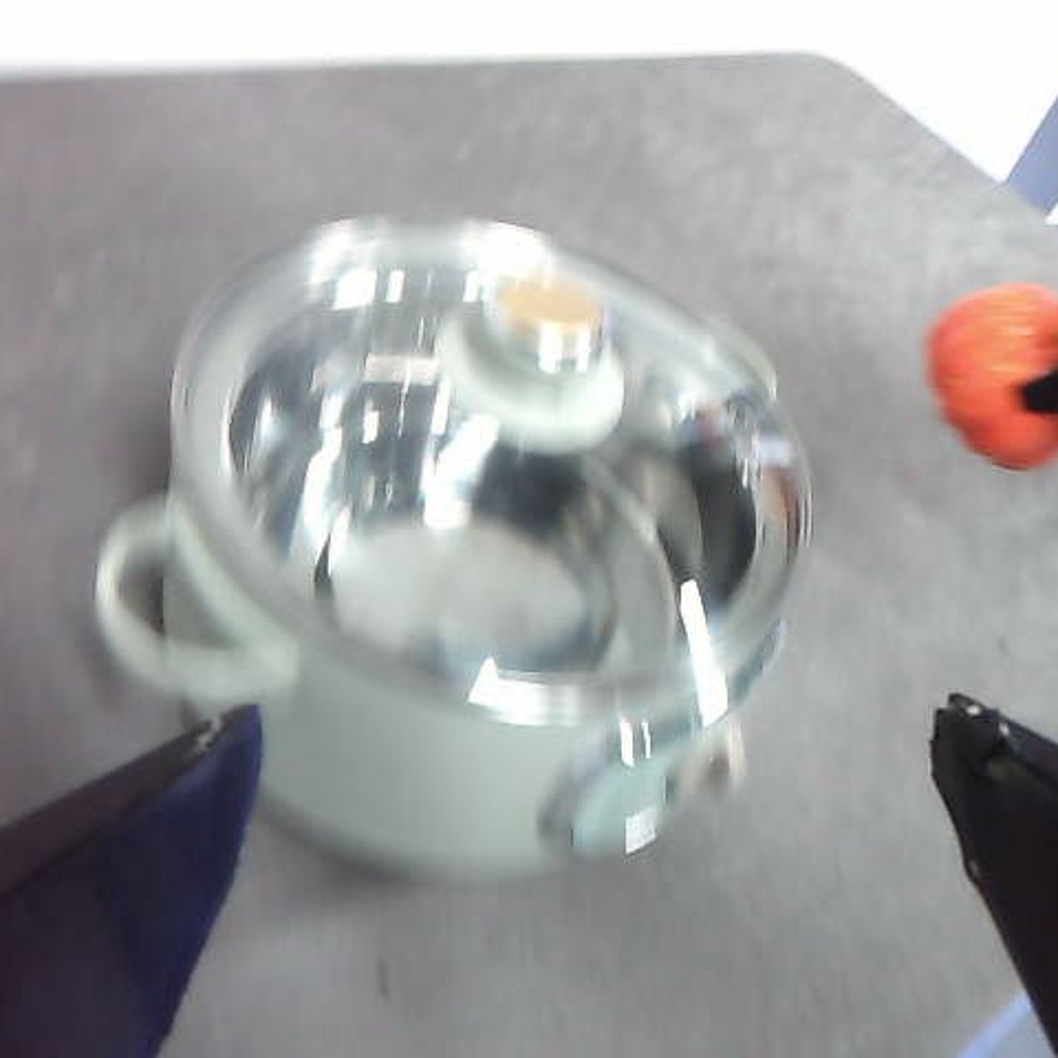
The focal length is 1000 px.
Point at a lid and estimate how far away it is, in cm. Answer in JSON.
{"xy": [594, 527], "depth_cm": 50.0}
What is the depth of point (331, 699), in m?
0.32
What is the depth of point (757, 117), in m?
1.00
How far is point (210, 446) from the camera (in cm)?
33.9
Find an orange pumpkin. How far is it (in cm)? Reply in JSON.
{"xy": [1006, 336], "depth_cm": 43.9}
